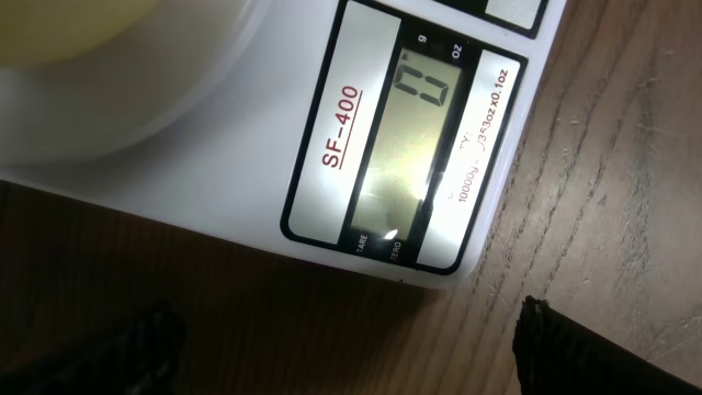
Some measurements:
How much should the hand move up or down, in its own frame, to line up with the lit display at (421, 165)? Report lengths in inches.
1.4 in up.
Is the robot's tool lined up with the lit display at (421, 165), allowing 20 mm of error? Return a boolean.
False
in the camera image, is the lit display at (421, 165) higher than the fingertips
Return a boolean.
True.
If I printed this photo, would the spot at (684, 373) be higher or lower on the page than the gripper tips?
Lower.
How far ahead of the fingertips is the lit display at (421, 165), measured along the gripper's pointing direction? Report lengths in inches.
1.0 in.
